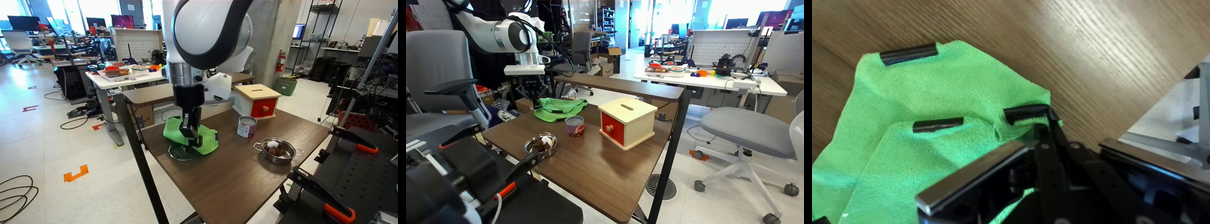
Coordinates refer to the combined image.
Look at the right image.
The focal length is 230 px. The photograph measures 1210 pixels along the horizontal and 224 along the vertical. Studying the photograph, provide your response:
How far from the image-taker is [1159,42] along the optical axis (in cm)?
20.5

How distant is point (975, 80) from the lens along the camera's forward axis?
0.634ft

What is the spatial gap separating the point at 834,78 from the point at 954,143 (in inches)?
4.89

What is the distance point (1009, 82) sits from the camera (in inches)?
7.52

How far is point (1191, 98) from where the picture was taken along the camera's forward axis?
97.1cm

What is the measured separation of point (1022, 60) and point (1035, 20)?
1.41 inches

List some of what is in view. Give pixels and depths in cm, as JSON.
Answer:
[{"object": "tabletop", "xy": [998, 18], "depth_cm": 19.6}, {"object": "green cloth", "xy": [951, 81], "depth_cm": 19.5}, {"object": "black edge strip", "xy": [1027, 112], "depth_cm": 17.6}]

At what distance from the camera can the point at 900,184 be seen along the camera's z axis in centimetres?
20.4

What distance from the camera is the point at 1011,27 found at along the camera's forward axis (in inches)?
7.80

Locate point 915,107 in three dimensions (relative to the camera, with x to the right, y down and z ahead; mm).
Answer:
(-84, -4, 200)

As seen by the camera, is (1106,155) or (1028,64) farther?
(1028,64)

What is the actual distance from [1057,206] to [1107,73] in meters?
0.17

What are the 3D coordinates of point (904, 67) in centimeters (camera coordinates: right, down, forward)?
(-9.1, -3.9, 19.5)

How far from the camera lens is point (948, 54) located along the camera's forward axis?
0.19 metres

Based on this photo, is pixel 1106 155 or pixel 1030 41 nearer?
pixel 1106 155

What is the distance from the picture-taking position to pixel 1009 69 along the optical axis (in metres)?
0.20

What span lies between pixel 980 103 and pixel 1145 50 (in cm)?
15.6

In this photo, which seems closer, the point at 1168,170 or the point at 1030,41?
the point at 1168,170
